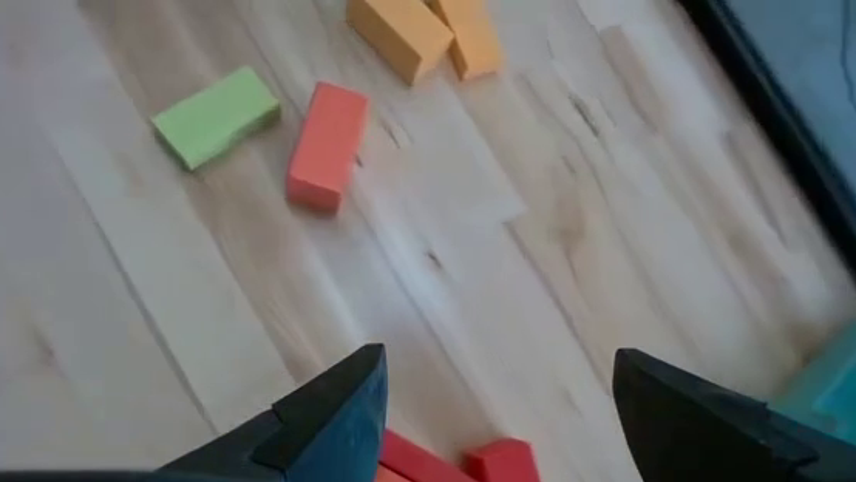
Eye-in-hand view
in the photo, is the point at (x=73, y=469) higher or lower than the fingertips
lower

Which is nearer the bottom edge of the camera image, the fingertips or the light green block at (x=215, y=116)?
the fingertips

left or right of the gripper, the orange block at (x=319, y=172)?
left

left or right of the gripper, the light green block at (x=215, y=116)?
left

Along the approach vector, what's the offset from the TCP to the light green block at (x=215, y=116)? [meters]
0.186

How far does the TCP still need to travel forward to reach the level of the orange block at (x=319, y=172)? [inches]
6.7

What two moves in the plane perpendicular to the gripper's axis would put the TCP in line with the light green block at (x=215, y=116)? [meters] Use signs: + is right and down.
(-0.142, -0.045)

